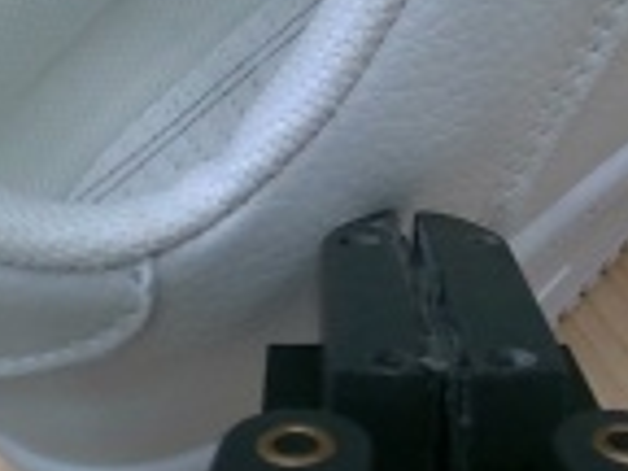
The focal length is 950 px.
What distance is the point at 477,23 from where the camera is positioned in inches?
3.95

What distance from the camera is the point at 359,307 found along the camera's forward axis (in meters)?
0.085

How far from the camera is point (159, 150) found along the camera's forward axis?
181mm

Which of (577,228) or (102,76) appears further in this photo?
(102,76)

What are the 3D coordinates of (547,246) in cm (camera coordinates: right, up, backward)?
(3.0, -0.1, -12.0)

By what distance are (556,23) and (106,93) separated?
9.5 centimetres

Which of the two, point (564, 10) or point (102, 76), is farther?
point (102, 76)

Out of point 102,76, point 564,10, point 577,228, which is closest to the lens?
point 564,10

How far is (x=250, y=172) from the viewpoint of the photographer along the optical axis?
0.088 meters

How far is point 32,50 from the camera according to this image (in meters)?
0.158

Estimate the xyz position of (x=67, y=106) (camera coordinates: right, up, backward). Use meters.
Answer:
(-0.044, 0.023, -0.169)

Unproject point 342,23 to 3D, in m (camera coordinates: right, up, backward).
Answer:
(0.003, 0.019, -0.084)

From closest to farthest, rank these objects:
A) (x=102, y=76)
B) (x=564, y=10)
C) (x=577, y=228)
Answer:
(x=564, y=10) → (x=577, y=228) → (x=102, y=76)

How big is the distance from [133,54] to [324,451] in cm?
11.9

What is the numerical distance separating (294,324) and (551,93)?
0.132 feet

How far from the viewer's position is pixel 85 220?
8.7cm

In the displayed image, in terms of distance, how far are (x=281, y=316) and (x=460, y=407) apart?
2.9 cm

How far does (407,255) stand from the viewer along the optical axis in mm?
96

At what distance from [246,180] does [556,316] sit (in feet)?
0.257

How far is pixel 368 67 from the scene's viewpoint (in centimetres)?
8.5

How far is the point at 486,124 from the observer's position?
0.104m
